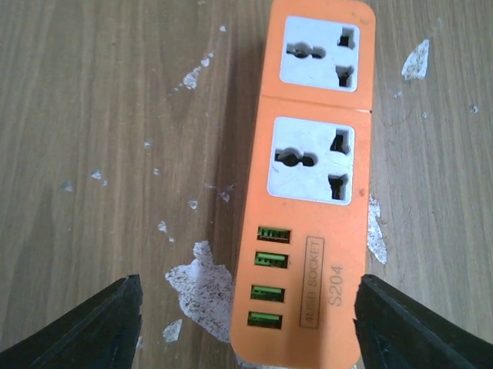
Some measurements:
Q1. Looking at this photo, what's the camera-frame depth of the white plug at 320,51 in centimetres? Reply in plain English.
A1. In camera coordinates, the white plug at 320,51 has a depth of 13.4 centimetres.

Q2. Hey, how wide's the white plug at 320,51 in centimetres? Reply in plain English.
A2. A gripper closing on the white plug at 320,51 needs an opening of about 3.3 centimetres.

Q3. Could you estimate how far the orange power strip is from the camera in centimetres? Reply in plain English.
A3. As far as I can tell, the orange power strip is 11.4 centimetres from the camera.

